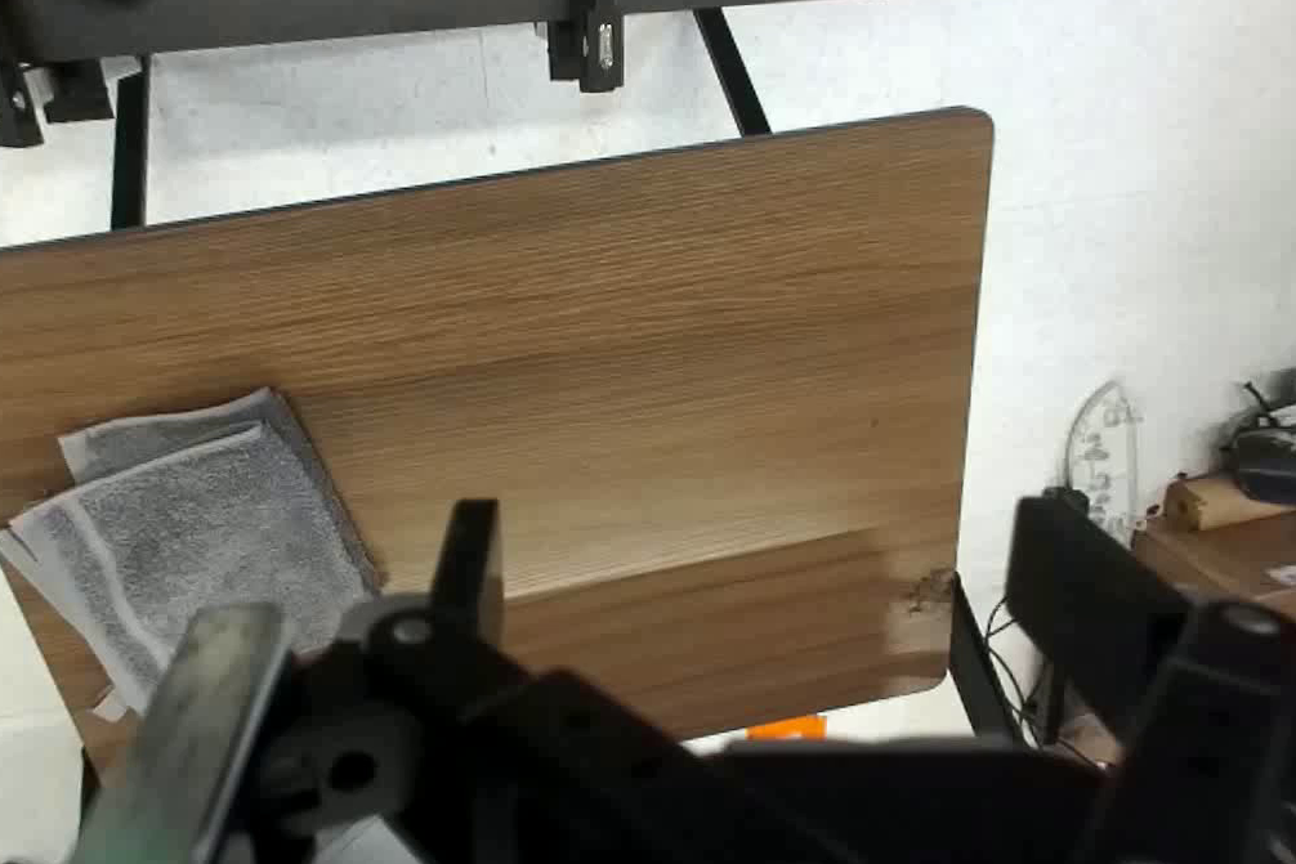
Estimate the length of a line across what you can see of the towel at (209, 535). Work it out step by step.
True span: about 17.4 cm
Endpoints: (41, 595), (334, 491)
Apparent span = sqrt((334 - 41)^2 + (595 - 491)^2) = 311 px
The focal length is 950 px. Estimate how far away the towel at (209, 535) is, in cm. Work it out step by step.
Distance = focal length * true span / apparent span = 950 * 17.4 / 311 = 53.2 cm
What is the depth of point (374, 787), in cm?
11.4
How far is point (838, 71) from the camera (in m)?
1.126
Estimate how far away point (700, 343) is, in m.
0.569
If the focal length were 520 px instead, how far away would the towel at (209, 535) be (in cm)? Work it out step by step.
Distance = focal length * true span / apparent span = 520 * 17.4 / 311 = 29.1 cm
